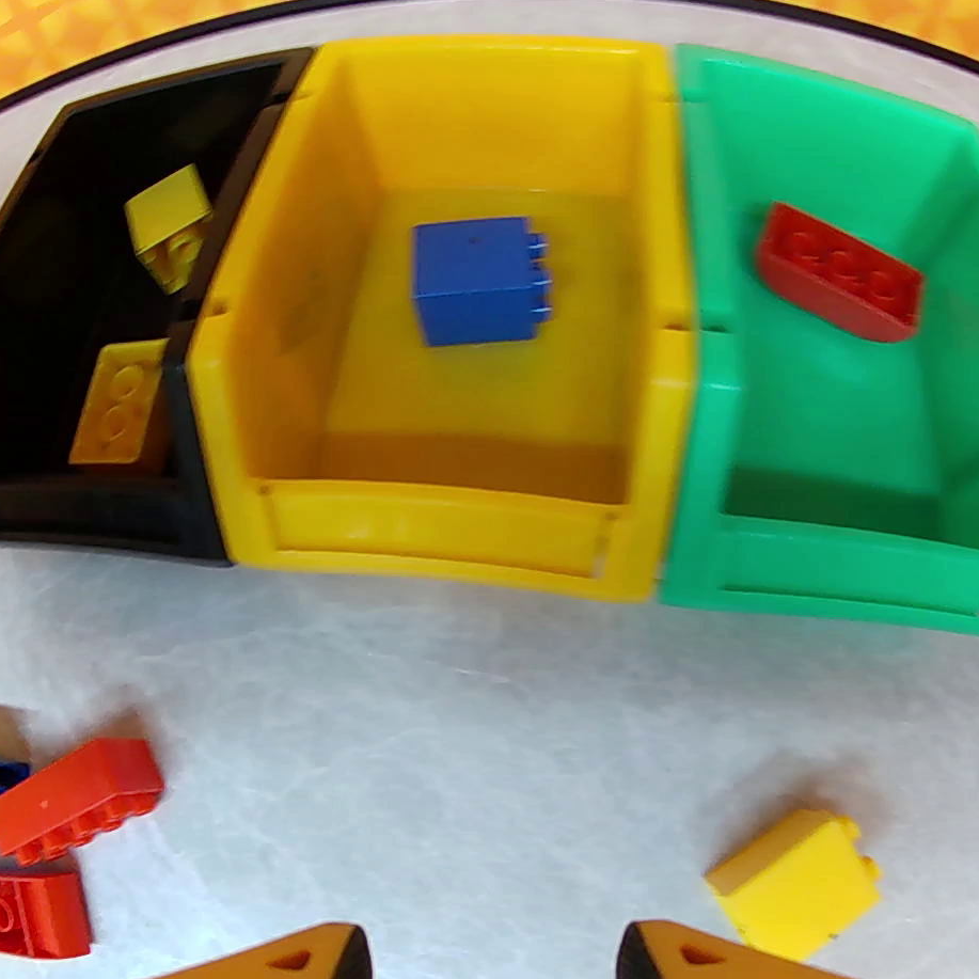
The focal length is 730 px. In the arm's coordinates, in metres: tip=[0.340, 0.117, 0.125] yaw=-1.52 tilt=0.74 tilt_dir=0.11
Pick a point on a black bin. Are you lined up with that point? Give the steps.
Black bin: at (73, 511)
Going straight down, the gripper lands at: (508, 843)
Error right in the picture ≈ -0.137 m
Error up in the picture ≈ 0.099 m
Picture right, in the arm's axes = (cos(yaw), sin(yaw)) = (cos(-1.52), sin(-1.52)) = (0.051, -0.999)
Picture up, in the arm's axes = (-sin(yaw), cos(yaw)) = (0.999, 0.051)
Move = error right × picture right + error up × picture up = -0.137 × (0.051, -0.999) + 0.099 × (0.999, 0.051) = (0.092, 0.142) m
Target = tip + move = (0.340, 0.117) + (0.092, 0.142) = (0.432, 0.259) m
Distance to move = √(0.092² + 0.142²) = 0.169 m
Lined up (within 0.02 m)? 0.169 ≥ 0.02, so no
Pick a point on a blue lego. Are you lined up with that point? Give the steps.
Blue lego: at (478, 277)
Going straight down, the gripper lands at: (508, 843)
Error right in the picture ≈ -0.004 m
Error up in the picture ≈ 0.169 m
Picture right, in the arm's axes = (cos(yaw), sin(yaw)) = (cos(-1.52), sin(-1.52)) = (0.051, -0.999)
Picture up, in the arm's axes = (-sin(yaw), cos(yaw)) = (0.999, 0.051)
Move = error right × picture right + error up × picture up = -0.004 × (0.051, -0.999) + 0.169 × (0.999, 0.051) = (0.169, 0.013) m
Target = tip + move = (0.340, 0.117) + (0.169, 0.013) = (0.509, 0.130) m
Distance to move = √(0.169² + 0.013²) = 0.169 m
Lined up (within 0.02 m)? 0.169 ≥ 0.02, so no
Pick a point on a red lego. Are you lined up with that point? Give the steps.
Red lego: at (836, 272)
Going straight down, the gripper lands at: (508, 843)
Error right in the picture ≈ 0.122 m
Error up in the picture ≈ 0.182 m
Picture right, in the arm's axes = (cos(yaw), sin(yaw)) = (cos(-1.52), sin(-1.52)) = (0.051, -0.999)
Picture up, in the arm's axes = (-sin(yaw), cos(yaw)) = (0.999, 0.051)
Move = error right × picture right + error up × picture up = 0.122 × (0.051, -0.999) + 0.182 × (0.999, 0.051) = (0.188, -0.113) m
Target = tip + move = (0.340, 0.117) + (0.188, -0.113) = (0.528, 0.004) m
Distance to move = √(0.188² + (-0.113)²) = 0.219 m
Lined up (within 0.02 m)? 0.219 ≥ 0.02, so no
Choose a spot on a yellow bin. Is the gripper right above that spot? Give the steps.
Yellow bin: at (438, 527)
Going straight down, the gripper lands at: (508, 843)
Error right in the picture ≈ -0.016 m
Error up in the picture ≈ 0.085 m
Picture right, in the arm's axes = (cos(yaw), sin(yaw)) = (cos(-1.52), sin(-1.52)) = (0.051, -0.999)
Picture up, in the arm's axes = (-sin(yaw), cos(yaw)) = (0.999, 0.051)
Move = error right × picture right + error up × picture up = -0.016 × (0.051, -0.999) + 0.085 × (0.999, 0.051) = (0.084, 0.020) m
Target = tip + move = (0.340, 0.117) + (0.084, 0.020) = (0.424, 0.137) m
Distance to move = √(0.084² + 0.020²) = 0.086 m
Lined up (within 0.02 m)? 0.086 ≥ 0.02, so no
